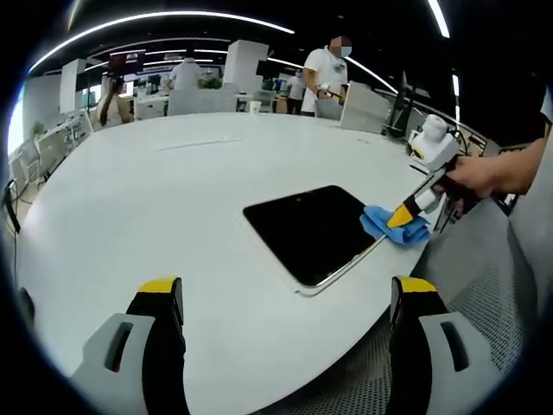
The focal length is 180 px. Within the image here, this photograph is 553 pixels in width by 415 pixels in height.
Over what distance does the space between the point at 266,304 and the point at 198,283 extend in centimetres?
7.9

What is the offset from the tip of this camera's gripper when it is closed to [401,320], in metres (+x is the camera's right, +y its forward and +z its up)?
(0.059, -0.062, -0.004)

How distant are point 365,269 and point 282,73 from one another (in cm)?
573.5

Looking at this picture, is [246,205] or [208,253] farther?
[246,205]

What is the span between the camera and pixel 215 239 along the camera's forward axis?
233mm

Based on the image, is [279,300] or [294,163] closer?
[279,300]

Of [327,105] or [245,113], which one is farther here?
[327,105]

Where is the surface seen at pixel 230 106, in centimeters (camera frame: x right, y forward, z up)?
(-39.8, 115.8, 73.1)

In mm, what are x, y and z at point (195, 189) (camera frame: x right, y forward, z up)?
(-168, 317, 32)

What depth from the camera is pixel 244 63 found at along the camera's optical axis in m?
3.666

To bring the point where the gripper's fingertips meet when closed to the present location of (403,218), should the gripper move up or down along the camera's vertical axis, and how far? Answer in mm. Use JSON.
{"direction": "up", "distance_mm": 31}

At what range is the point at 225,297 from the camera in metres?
0.169

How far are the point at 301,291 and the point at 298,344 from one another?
0.063 m

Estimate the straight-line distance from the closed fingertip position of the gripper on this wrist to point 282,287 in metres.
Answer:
0.080

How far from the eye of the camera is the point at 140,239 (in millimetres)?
196

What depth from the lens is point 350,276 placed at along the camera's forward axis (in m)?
0.218

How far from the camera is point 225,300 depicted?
6.56 inches

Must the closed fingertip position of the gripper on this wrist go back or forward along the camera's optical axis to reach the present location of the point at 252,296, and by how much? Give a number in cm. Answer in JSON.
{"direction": "forward", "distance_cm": 5.4}

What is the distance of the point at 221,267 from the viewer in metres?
0.199

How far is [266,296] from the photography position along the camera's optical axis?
0.593 ft

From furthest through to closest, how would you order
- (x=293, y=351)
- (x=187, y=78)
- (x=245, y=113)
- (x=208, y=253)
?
(x=187, y=78), (x=245, y=113), (x=208, y=253), (x=293, y=351)

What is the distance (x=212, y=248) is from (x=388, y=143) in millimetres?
1531

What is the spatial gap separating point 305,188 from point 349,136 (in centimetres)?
87.2

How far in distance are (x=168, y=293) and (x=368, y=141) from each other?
127.4 centimetres

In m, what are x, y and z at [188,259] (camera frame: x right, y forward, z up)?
(-0.117, 0.196, -0.065)

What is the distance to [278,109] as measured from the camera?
3.957m

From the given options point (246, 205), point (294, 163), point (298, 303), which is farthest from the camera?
point (294, 163)
